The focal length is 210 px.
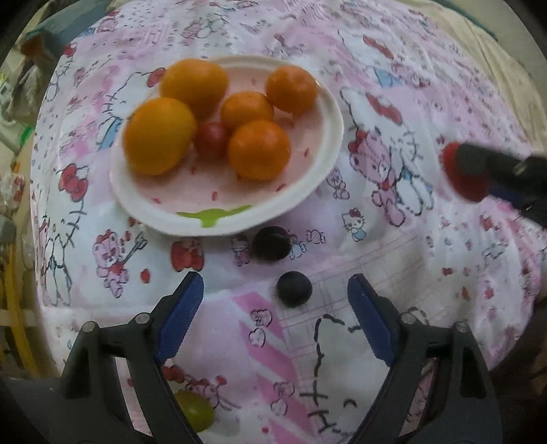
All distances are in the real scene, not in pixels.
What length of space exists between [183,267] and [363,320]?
0.115 metres

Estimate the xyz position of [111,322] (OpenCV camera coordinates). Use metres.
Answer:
(-0.118, 0.075, 0.104)

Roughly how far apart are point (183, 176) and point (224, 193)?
1.55 inches

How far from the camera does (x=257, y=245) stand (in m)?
0.131

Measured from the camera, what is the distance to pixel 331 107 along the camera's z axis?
153mm

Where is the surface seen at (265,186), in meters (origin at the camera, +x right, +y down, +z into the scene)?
(-0.007, -0.023, 0.148)

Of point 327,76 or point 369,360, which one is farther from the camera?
point 327,76

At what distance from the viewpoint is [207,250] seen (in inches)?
5.35

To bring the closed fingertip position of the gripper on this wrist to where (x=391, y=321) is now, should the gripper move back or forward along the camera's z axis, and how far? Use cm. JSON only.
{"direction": "back", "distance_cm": 6.3}

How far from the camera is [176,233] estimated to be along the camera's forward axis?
11.4cm

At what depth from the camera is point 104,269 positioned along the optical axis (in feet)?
0.381

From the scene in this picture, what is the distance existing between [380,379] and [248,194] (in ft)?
0.521

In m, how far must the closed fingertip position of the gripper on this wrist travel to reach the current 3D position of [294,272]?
0.013

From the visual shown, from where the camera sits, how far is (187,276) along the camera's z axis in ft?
0.336

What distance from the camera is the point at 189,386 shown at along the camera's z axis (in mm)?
100

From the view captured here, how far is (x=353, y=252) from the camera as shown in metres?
0.139

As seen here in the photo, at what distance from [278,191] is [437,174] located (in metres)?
0.163

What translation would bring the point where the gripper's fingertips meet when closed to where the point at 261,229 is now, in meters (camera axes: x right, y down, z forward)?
(-0.009, -0.028, 0.010)

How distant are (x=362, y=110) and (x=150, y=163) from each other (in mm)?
184

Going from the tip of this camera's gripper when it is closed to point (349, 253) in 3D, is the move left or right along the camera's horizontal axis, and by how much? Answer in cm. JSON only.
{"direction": "right", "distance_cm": 5.2}

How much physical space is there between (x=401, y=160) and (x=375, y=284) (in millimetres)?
110

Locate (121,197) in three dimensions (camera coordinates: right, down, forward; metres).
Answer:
(-0.110, -0.016, 0.122)

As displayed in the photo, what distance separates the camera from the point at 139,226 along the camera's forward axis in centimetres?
13.5

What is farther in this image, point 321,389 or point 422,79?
point 422,79

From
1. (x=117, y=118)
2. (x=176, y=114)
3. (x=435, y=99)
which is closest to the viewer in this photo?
(x=176, y=114)

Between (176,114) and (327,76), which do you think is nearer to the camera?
(176,114)

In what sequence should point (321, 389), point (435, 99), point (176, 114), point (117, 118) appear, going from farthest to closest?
point (435, 99) > point (117, 118) > point (176, 114) > point (321, 389)
